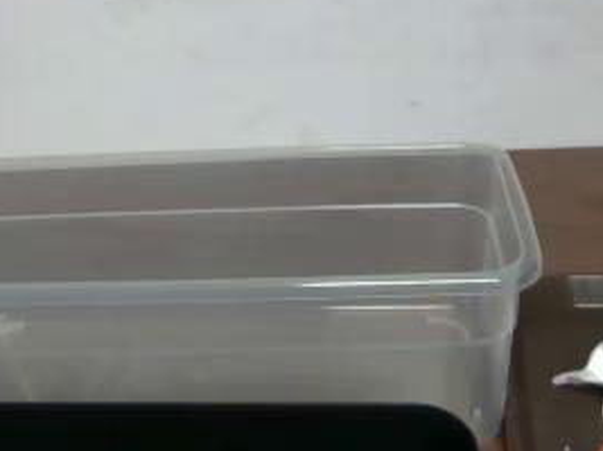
### Which has the lower depth value, pixel (330,391) or pixel (312,228)?
Pixel (330,391)

### please estimate depth for pixel (301,154)
388 mm

### From where this photo was taken, how far away is pixel (561,215)?
500 mm

### How far are pixel (312,228) and pixel (303,244) from each other?
11 mm

